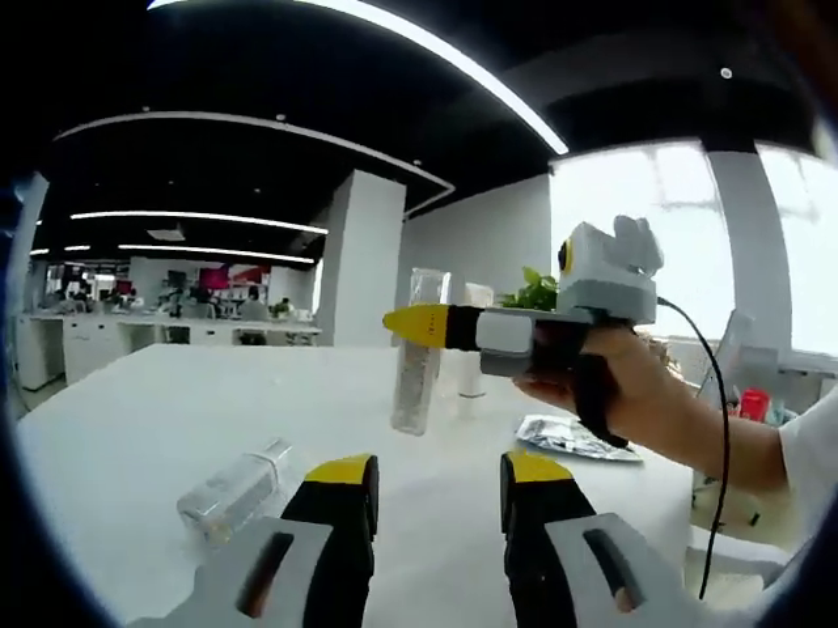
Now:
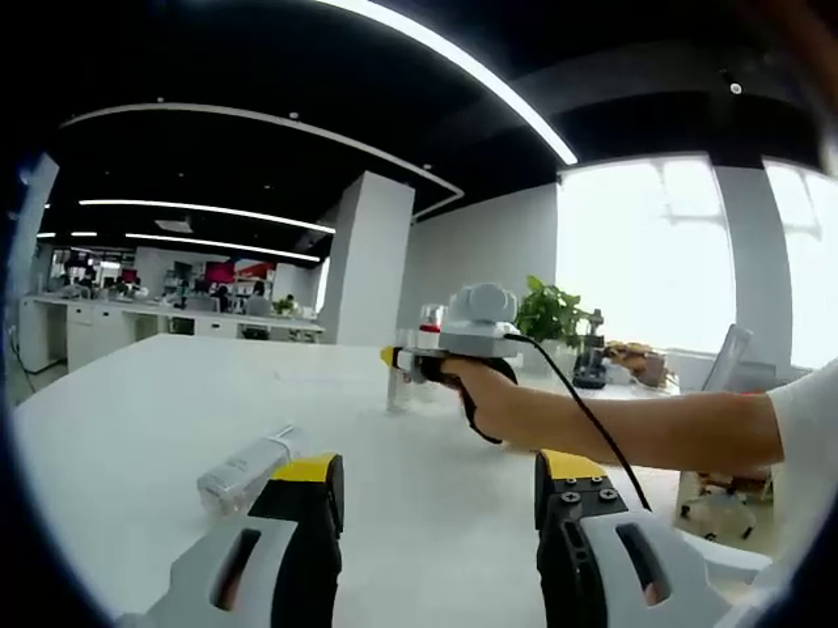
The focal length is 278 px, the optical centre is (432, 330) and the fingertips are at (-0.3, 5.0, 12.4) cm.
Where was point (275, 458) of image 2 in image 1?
[259, 476]
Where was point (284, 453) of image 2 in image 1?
[269, 469]
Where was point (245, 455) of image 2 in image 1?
[226, 474]
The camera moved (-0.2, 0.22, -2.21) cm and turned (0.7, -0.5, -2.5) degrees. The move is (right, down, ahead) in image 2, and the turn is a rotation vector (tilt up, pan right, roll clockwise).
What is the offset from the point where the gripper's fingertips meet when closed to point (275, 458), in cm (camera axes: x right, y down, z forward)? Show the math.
Same point in image 1: (259, 476)
Lens distortion: too large to triangulate
Depth by eye ≈ 16.0 cm
Right of the camera ≈ -11.2 cm
Down from the camera ≈ 9.1 cm
From the fingertips = (right, down, depth) − fingertips = (-11.2, 9.1, 16.0) − (-0.3, 5.0, 12.4) = (-10.9, 4.1, 3.6) cm
Between the fingers? no
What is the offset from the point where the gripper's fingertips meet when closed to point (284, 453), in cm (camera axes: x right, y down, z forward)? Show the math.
Same point in image 1: (269, 469)
Lens distortion: too large to triangulate
Depth by eye ≈ 17.3 cm
Right of the camera ≈ -11.1 cm
Down from the camera ≈ 9.2 cm
From the fingertips = (right, down, depth) − fingertips = (-11.1, 9.2, 17.3) − (-0.3, 5.0, 12.4) = (-10.8, 4.2, 4.9) cm
Between the fingers? no
